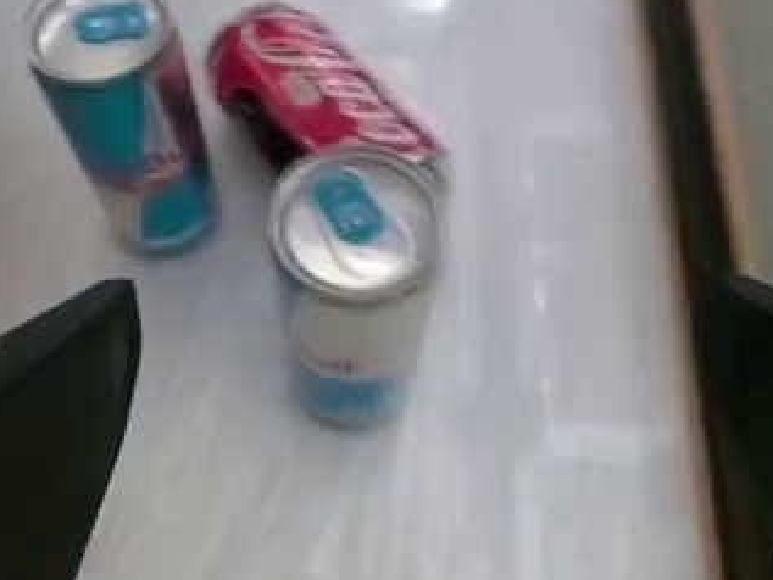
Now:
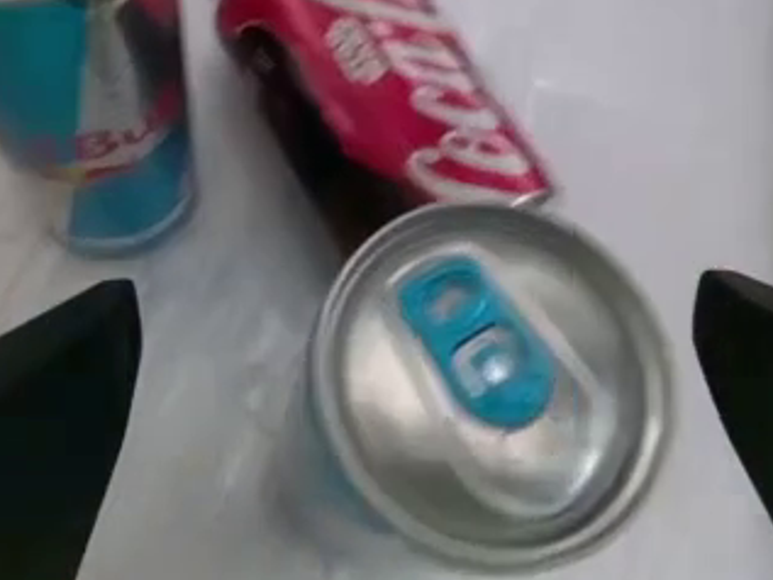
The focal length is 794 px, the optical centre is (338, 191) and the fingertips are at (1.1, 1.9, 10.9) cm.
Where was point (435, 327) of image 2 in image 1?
[330, 205]
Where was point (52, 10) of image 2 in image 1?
[122, 84]
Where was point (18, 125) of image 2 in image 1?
[105, 157]
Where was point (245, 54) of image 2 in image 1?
[234, 106]
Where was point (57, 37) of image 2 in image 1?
[125, 99]
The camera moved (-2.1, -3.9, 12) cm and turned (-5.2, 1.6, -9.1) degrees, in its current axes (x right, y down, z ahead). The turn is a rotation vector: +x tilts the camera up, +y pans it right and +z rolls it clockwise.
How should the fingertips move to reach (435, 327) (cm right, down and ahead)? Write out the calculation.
In image 1: (330, 205)
Lens distortion: small
With the camera's turn undone = (330, 205) rotated by (5.2, -1.6, 9.1) degrees = (311, 130)
Shift in y = 130 - 327 = -197 px
Pixels from centre = 130 - 191 = -61 px
Depth = (focal length × move down - pixels from centre × move ahead) / shift = (794 × (-3.9) - (-61) × 12) / (-197) = (-3096.6 - (-732)) / (-197) = -2364.6 / (-197) = 12.0 cm
Right of the camera = (x - centre x) × depth / focal length = (435 - 338) × 12.0 / 794 = 1.5 cm
Down from the camera = (y - centre y) × depth / focal length = (327 - 191) × 12.0 / 794 = 2.1 cm
Offset = (right, down, depth) - fingertips = (1.5, 2.1, 12.0) - (1.1, 1.9, 10.9) = (0.4, 0.2, 1.1) cm
Between the fingers? maybe
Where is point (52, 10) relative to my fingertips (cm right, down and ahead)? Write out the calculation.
In image 1: (122, 84)
Lens distortion: small
With the camera's turn undone = (122, 84) rotated by (5.2, -1.6, 9.1) degrees = (120, -27)
Shift in x = 120 - 52 = 68 px
Pixels from centre = 120 - 338 = -218 px
Depth = (focal length × move right - pixels from centre × move ahead) / shift = (794 × (-2.1) - (-218) × 12) / 68 = (-1667.4 - (-2616)) / 68 = 948.6 / 68 = 14.0 cm
Right of the camera = (x - centre x) × depth / focal length = (52 - 338) × 14.0 / 794 = -5.0 cm
Down from the camera = (y - centre y) × depth / focal length = (10 - 191) × 14.0 / 794 = -3.2 cm
Offset = (right, down, depth) - fingertips = (-5.0, -3.2, 14.0) - (1.1, 1.9, 10.9) = (-6.1, -5.1, 3.1) cm
Between the fingers? no
